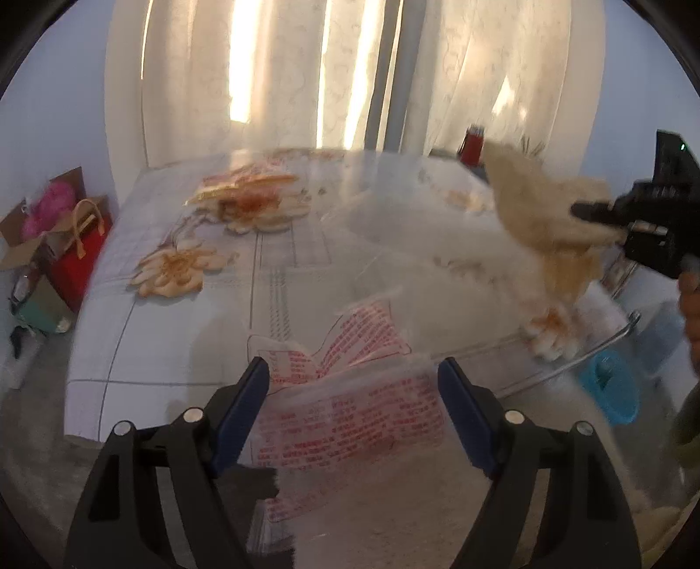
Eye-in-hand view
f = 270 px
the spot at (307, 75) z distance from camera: 74.5 centimeters
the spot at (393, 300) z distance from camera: 18.5 centimeters
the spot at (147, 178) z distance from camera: 34.7 centimeters
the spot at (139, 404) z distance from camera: 10.1 centimeters
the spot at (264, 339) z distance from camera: 14.8 centimeters
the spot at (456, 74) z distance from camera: 80.1 centimeters
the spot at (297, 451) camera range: 10.3 centimeters
